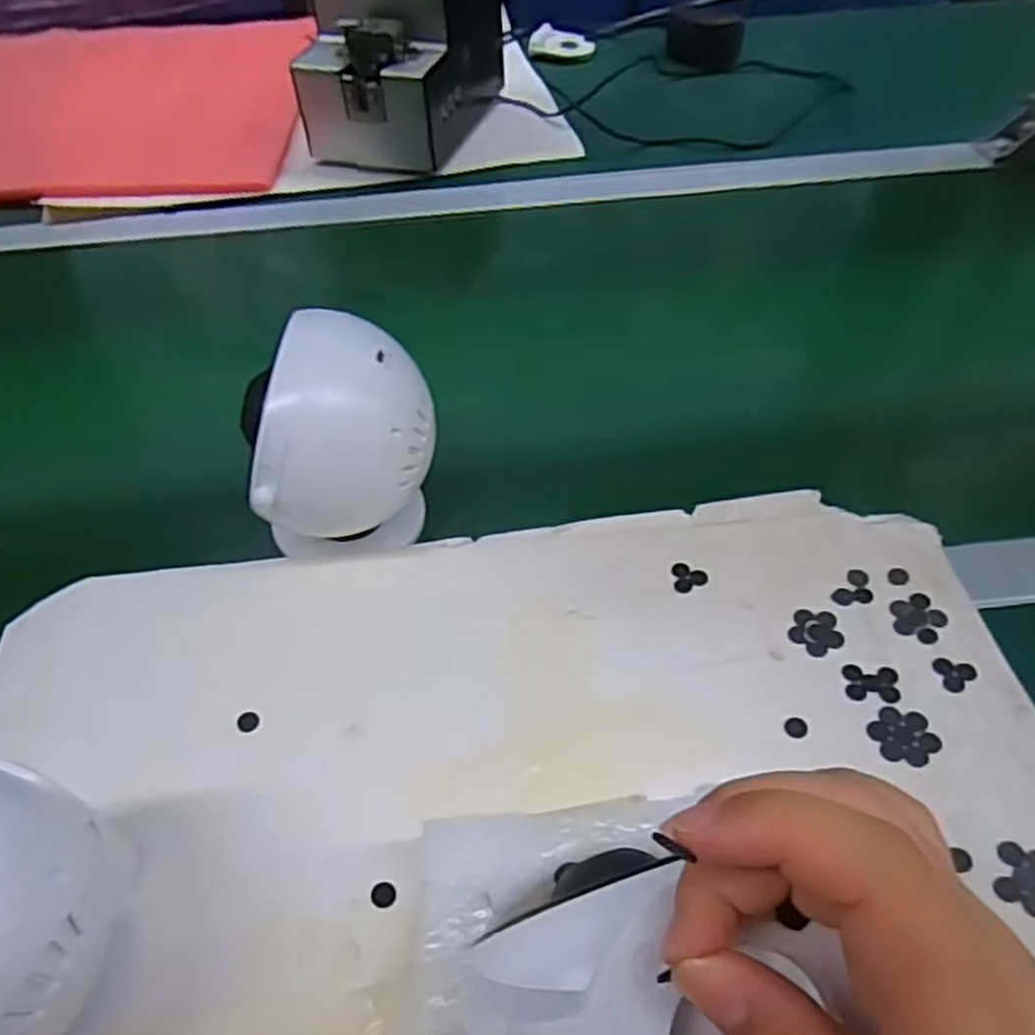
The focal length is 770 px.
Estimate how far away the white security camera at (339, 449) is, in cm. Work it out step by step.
Edge pixels: (334, 310), (334, 557)
True span ≈ 12.3 cm
Apparent span = 557 - 310 = 247 px
Depth = focal length * true span / apparent span = 770 * 12.3 / 247 = 38.3 cm
